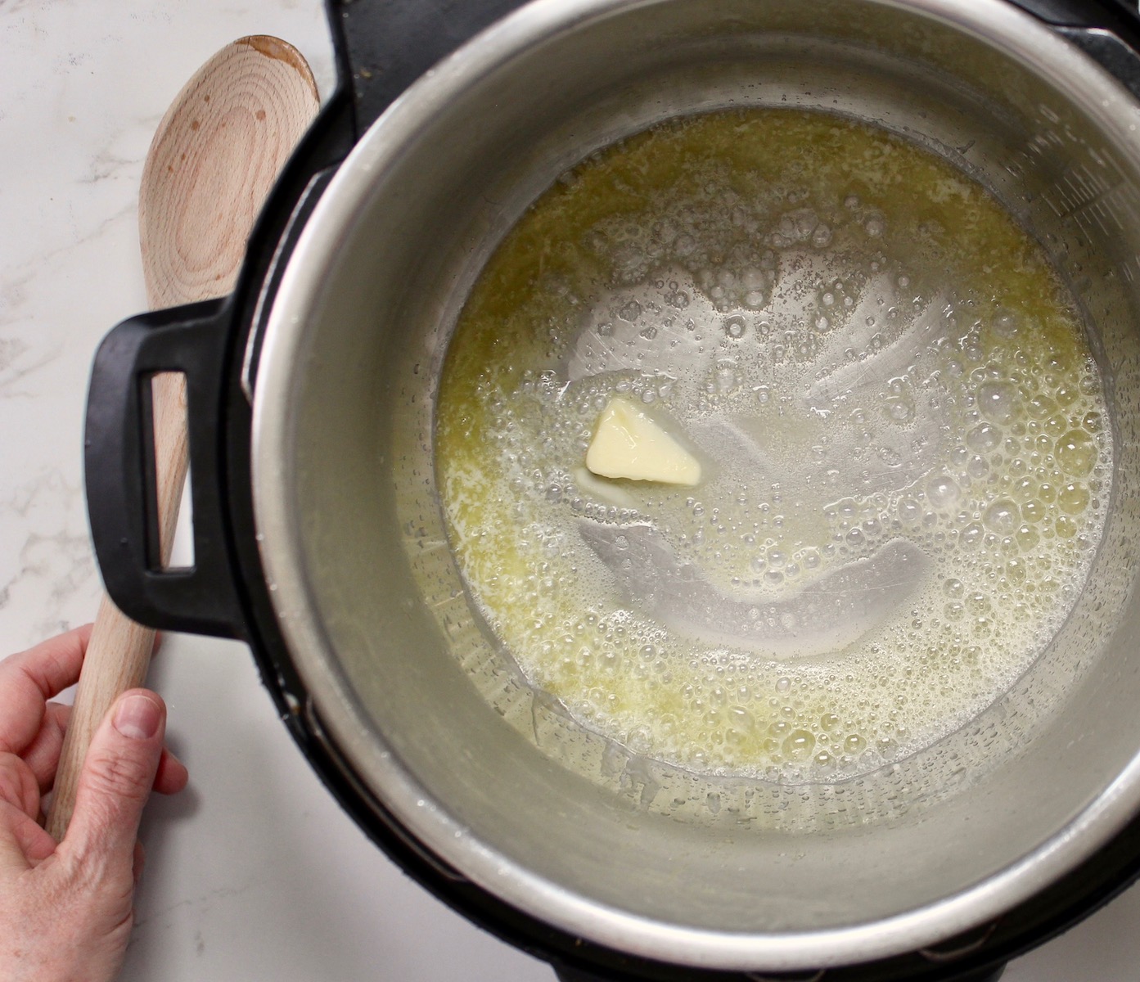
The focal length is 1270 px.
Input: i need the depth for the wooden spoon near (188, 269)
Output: 43.6 centimeters
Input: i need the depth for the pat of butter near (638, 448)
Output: 43.5 centimeters
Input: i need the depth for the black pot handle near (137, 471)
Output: 34.7 centimeters
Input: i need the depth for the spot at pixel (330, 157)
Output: 34.3 centimeters
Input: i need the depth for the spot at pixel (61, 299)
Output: 46.0 centimeters
